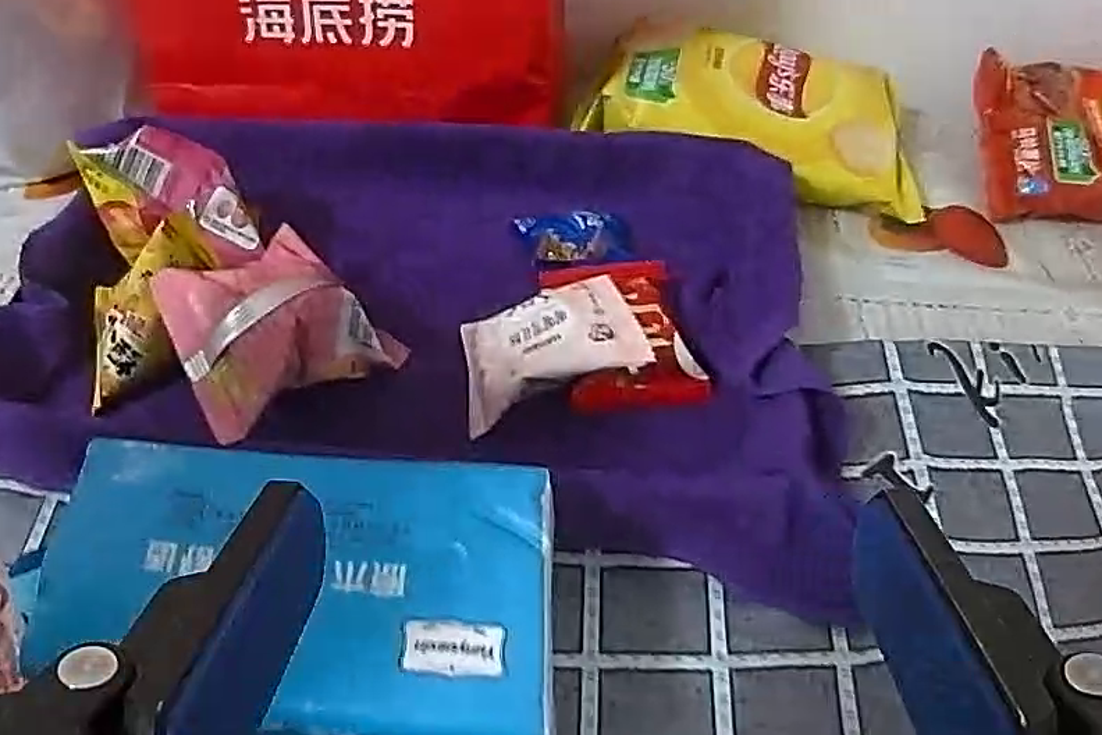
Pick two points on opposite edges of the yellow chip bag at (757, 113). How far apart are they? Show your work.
Physical size ≈ 16.3 cm
Edge pixels: (610, 74), (902, 152)
Size in the image = sqrt((902 - 610)^2 + (152 - 74)^2) = 302 px
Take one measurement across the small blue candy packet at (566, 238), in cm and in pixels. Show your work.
Physical size ≈ 4.8 cm
Edge pixels: (525, 243), (628, 232)
Size in the image = sqrt((628 - 525)^2 + (243 - 232)^2) = 104 px
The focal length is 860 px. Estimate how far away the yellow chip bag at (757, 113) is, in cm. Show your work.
Distance = focal length * physical size / size in the image = 860 * 16.3 / 302 = 46.4 cm
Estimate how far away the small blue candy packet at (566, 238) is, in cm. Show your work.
Distance = focal length * physical size / size in the image = 860 * 4.8 / 104 = 39.7 cm
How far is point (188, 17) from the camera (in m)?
0.400
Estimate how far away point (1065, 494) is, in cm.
30.6
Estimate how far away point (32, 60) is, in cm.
38.6
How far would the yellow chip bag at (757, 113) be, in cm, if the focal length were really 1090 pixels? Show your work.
Distance = focal length * physical size / size in the image = 1090 * 16.3 / 302 = 58.8 cm
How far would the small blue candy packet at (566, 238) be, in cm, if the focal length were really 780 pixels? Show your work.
Distance = focal length * physical size / size in the image = 780 * 4.8 / 104 = 36.0 cm
